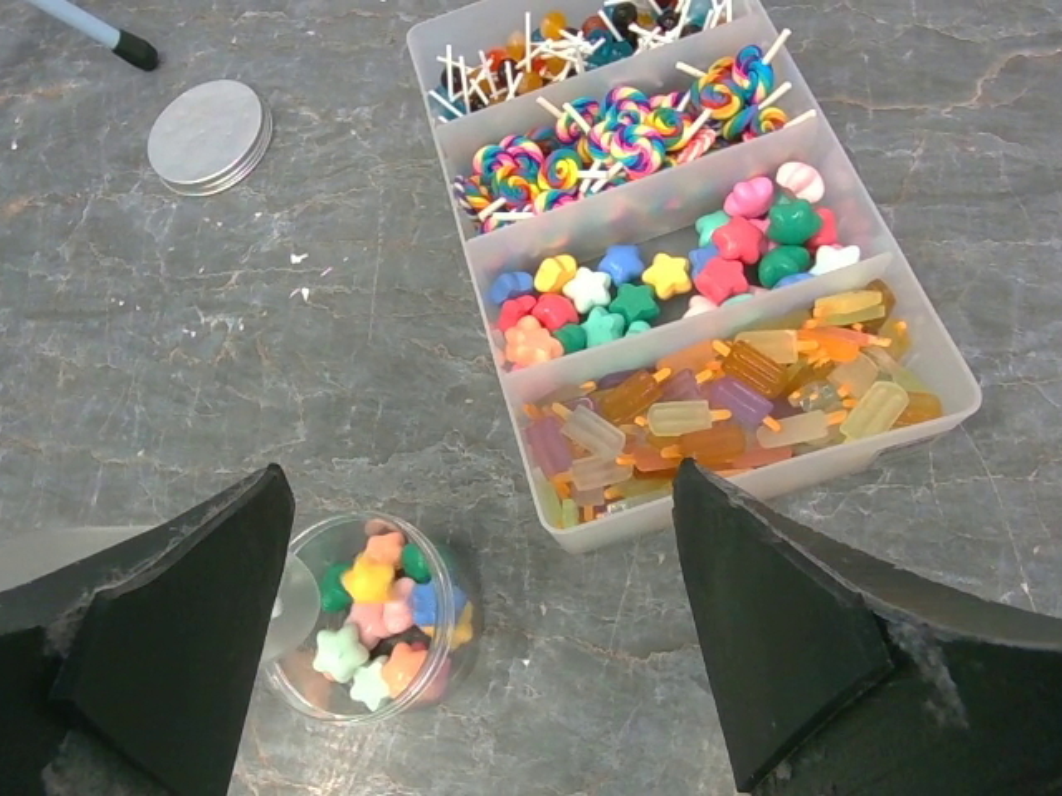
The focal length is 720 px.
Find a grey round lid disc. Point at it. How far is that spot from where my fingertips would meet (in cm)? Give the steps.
Where the fingertips would meet: at (480, 481), depth ≈ 15.0 cm
Grey round lid disc: at (209, 125), depth ≈ 46.2 cm
Forward = object depth − fingertip depth = 46.2 − 15.0 = 31.2 cm
Right of the fingertips ≈ -17.8 cm
Down from the fingertips ≈ -19.5 cm
Total distance = √(forward² + right² + down²) = √(31.2² + (-17.8)² + (-19.5)²) = 40.9 cm
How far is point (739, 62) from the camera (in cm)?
35.5
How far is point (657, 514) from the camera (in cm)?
29.1
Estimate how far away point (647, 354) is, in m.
0.31
